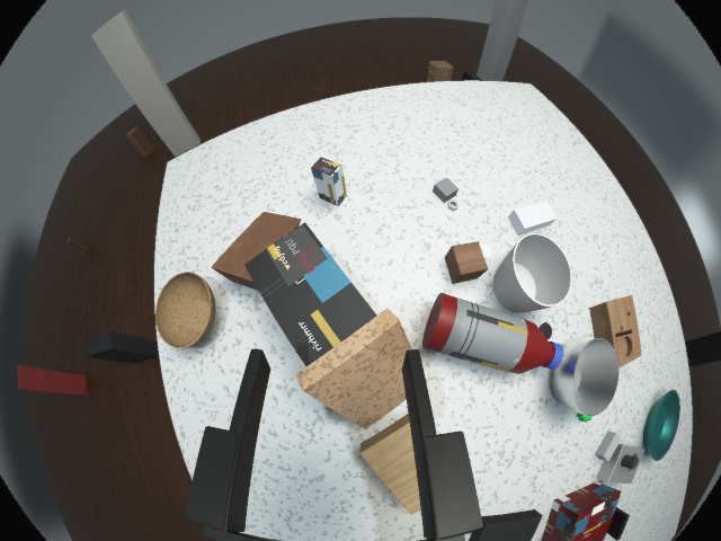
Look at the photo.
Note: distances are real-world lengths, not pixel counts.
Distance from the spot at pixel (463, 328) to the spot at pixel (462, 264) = 7.5cm
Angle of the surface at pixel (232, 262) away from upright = 64 deg
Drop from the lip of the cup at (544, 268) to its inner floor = 6.4cm
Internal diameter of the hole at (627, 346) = 2.9cm
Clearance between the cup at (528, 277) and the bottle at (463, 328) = 1.1cm
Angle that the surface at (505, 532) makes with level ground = 0 deg
